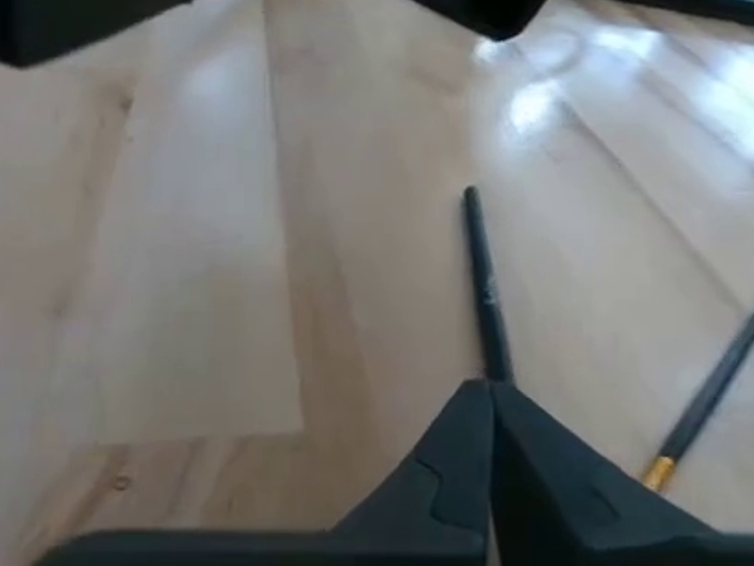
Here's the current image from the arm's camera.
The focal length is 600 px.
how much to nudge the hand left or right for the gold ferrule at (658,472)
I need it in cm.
3.7 centimetres right.

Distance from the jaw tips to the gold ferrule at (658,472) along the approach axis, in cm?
1.4 centimetres.

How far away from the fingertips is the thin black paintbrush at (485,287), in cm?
6.0 centimetres.

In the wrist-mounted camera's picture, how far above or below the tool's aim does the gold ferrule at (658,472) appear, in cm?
2.1 centimetres down.

